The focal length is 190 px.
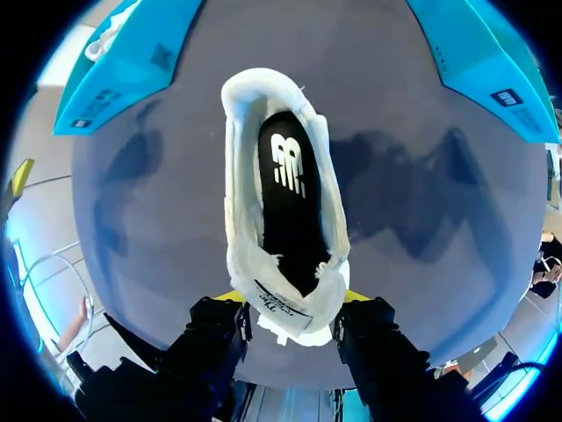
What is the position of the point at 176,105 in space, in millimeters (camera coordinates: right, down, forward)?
(-168, -159, 193)

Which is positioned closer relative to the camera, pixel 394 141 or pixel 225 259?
pixel 394 141

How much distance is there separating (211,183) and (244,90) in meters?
0.153

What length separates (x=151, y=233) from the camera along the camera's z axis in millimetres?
243

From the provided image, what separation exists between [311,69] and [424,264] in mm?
300

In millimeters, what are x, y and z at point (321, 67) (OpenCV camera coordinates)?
(35, -180, 169)

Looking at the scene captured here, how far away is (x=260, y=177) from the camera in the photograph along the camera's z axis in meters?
0.171

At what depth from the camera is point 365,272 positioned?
222mm

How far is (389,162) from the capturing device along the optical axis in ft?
0.620

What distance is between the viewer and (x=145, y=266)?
0.264 m

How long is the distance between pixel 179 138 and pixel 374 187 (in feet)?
0.857

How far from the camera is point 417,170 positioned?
0.186m

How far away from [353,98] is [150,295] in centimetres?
49.8

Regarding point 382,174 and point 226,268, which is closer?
point 382,174

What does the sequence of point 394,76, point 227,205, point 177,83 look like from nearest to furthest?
1. point 227,205
2. point 394,76
3. point 177,83

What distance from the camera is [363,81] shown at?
6.61 inches

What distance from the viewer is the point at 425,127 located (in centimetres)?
17.1

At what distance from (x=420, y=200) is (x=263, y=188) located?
190 millimetres

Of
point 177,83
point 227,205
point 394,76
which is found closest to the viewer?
point 227,205

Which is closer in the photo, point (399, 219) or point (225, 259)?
point (399, 219)

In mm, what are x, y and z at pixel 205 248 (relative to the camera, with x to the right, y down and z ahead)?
(-123, 45, 236)

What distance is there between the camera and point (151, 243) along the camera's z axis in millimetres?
248

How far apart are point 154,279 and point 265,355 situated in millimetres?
261
